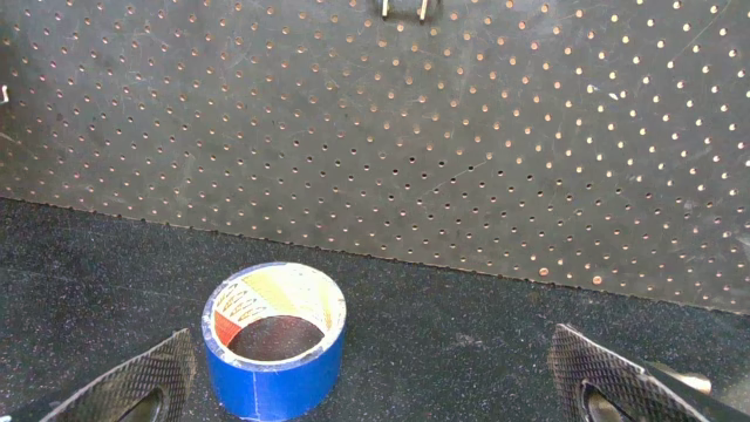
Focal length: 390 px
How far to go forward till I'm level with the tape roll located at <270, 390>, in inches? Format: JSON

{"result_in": 2.6}

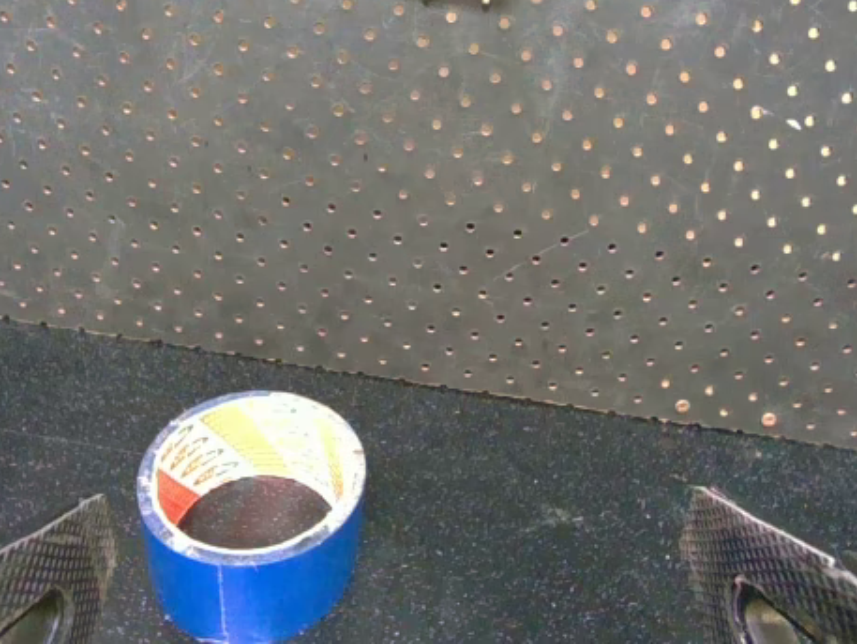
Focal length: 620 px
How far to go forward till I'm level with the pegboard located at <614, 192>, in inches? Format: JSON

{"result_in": 9.4}

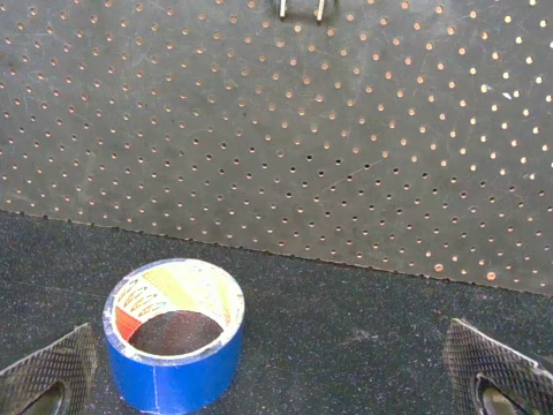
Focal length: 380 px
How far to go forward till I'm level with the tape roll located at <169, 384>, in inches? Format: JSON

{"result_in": 2.6}

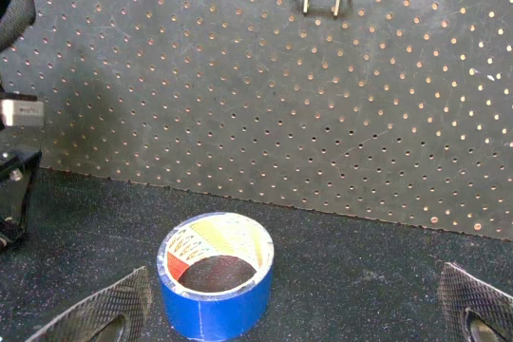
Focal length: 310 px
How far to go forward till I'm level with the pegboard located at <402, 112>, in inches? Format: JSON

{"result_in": 9.4}

